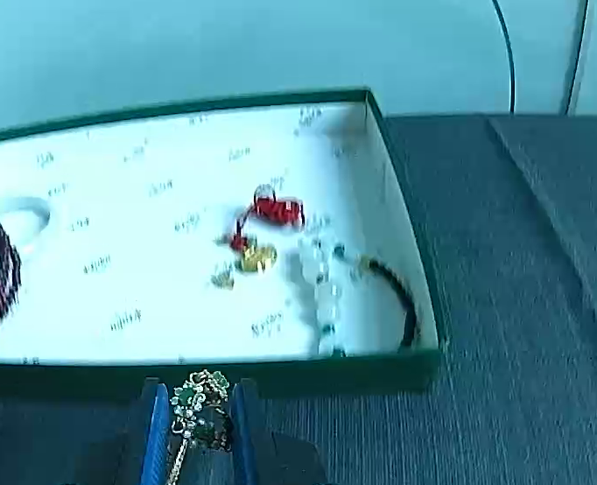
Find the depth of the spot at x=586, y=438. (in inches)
8.2 in.
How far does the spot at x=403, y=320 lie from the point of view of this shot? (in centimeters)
25.9 cm.
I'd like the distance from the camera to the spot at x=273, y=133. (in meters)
0.371 m.
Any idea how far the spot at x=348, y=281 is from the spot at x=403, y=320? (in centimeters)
3.7 cm.
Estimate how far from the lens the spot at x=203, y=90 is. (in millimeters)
416 mm.
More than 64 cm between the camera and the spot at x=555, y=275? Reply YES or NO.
NO.
